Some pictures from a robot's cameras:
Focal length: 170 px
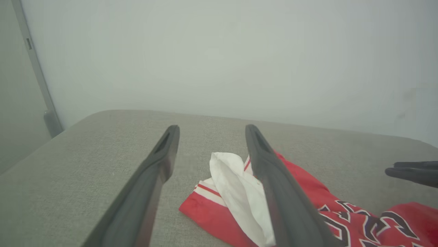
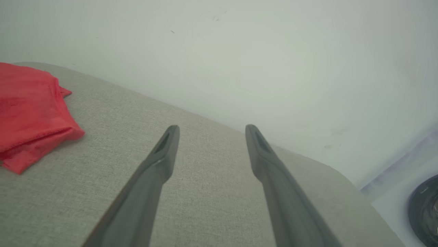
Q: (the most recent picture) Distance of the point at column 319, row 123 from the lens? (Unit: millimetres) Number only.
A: 736
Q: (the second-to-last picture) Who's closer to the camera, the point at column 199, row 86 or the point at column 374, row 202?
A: point at column 374, row 202
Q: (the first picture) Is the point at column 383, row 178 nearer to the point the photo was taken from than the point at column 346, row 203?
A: No.
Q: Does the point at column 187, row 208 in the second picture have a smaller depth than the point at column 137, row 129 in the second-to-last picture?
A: Yes.
